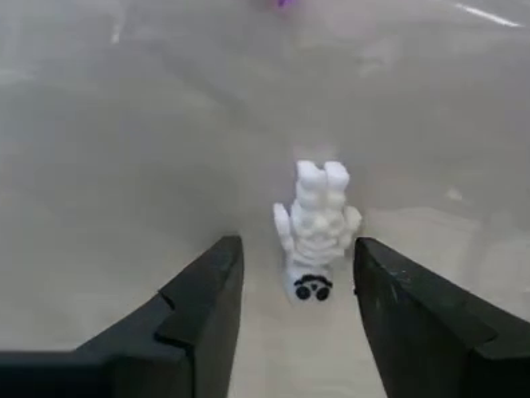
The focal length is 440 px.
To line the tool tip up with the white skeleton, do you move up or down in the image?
up
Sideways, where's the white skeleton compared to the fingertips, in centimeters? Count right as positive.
+0.1
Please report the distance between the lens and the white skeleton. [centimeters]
9.6
